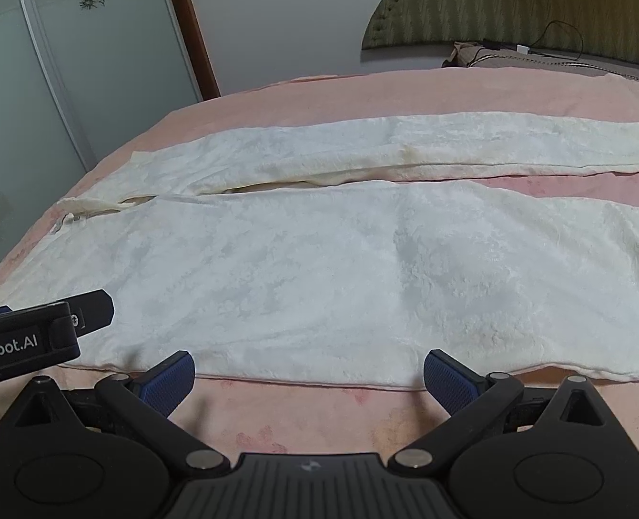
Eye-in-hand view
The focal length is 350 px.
1. What's the distance from my viewpoint to the point at (x=60, y=211)?
18.8 inches
2. The point at (x=400, y=16) from the point at (x=335, y=298), distance?
55.6 inches
3. Is the point at (x=400, y=16) less than 20 inches from the camera?
no
4. How far is the point at (x=91, y=217) to the point at (x=359, y=203)?
14.9 inches
5. What's the depth of the point at (x=359, y=203) in this frame?
11.9 inches
6. How far into the scene is the point at (x=91, y=217), counting from the camera?
16.9 inches
7. The point at (x=157, y=281) or the point at (x=305, y=39), which one's closer?
the point at (x=157, y=281)
8. Does the point at (x=335, y=298) fall at a range of less than 5 inches from the camera?
no
